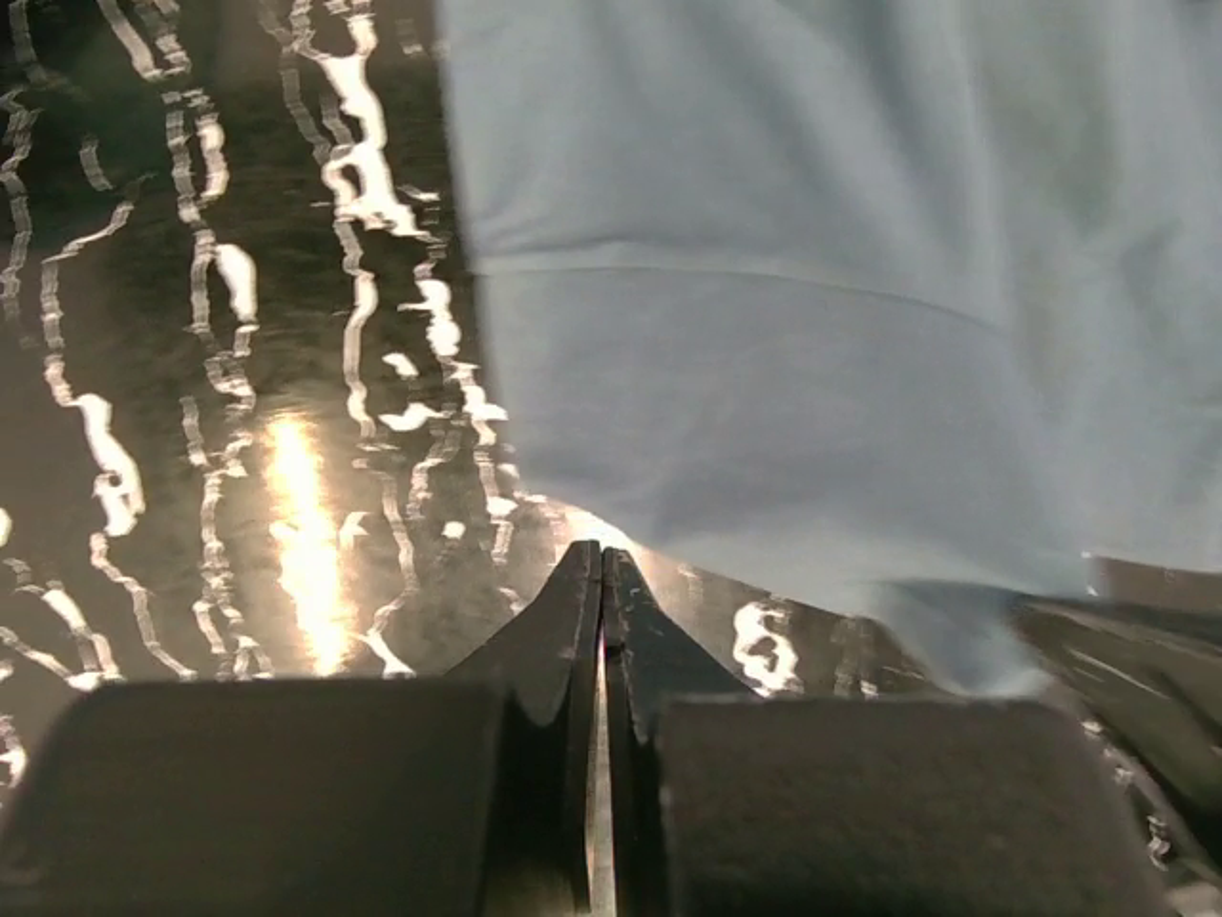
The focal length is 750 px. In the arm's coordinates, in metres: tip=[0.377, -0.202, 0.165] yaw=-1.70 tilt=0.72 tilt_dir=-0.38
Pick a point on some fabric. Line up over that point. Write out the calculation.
Fabric: at (850, 304)
Going straight down, the gripper lands at: (525, 447)
Offset right in the image ≈ 0.136 m
Offset up in the image ≈ 0.059 m
Image right, in the arm's axes = (cos(yaw), sin(yaw)) = (cos(-1.70), sin(-1.70)) = (-0.129, -0.992)
Image up, in the arm's axes = (-sin(yaw), cos(yaw)) = (0.992, -0.129)
Move = offset right * image right + offset up * image up = 0.136 * (-0.129, -0.992) + 0.059 * (0.992, -0.129) = (0.041, -0.143) m
New position = tip + move = (0.377, -0.202) + (0.041, -0.143) = (0.418, -0.345) m
Distance to move = sqrt(0.041^2 + (-0.143)^2) = 0.149 m
Lined up to begin with (within 0.02 m)? 0.149 >= 0.02, so no
